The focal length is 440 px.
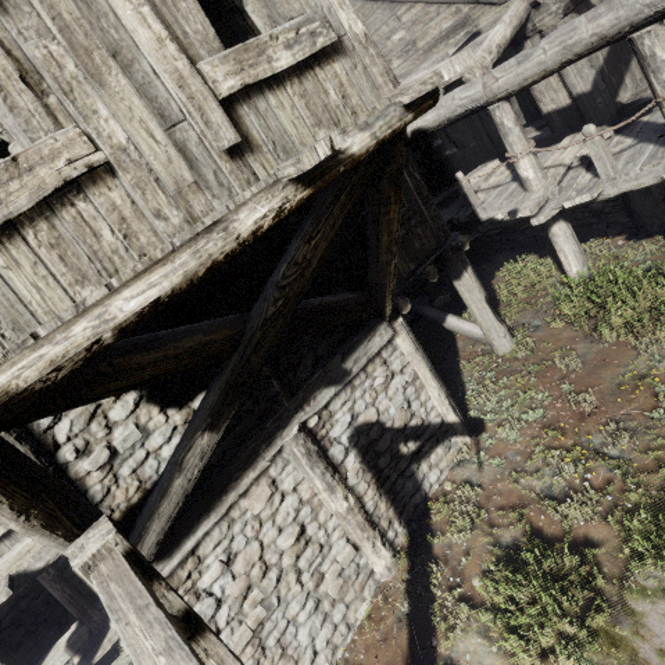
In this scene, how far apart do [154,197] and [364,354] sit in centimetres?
432

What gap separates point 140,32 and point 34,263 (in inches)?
70.9

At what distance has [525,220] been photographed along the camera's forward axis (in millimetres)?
9072

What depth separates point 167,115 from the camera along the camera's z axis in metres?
3.04

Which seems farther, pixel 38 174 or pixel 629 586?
pixel 629 586

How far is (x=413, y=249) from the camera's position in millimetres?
7756

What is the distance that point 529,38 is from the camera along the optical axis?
908cm

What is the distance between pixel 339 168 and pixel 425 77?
3.55 ft

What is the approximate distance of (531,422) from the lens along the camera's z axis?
780 cm

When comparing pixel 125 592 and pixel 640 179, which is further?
pixel 640 179

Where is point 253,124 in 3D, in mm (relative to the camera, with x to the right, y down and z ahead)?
(-652, -1703, 3430)

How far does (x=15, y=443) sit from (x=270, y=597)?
12.1 ft

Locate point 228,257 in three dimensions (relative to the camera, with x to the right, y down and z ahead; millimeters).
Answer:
(-799, -577, 3266)

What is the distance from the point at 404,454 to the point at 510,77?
21.7 feet

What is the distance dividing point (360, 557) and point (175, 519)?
10.2ft

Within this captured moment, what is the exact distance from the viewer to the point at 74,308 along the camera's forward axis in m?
2.64

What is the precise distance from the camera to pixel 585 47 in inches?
264

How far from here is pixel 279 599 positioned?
19.9ft

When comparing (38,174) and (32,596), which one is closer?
(38,174)

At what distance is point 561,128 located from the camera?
9745mm

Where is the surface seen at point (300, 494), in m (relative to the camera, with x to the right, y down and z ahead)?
(-0.47, 2.17, 6.23)

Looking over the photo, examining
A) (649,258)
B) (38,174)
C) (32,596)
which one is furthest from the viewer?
(32,596)

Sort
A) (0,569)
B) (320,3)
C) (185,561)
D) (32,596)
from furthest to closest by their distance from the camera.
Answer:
1. (32,596)
2. (0,569)
3. (185,561)
4. (320,3)
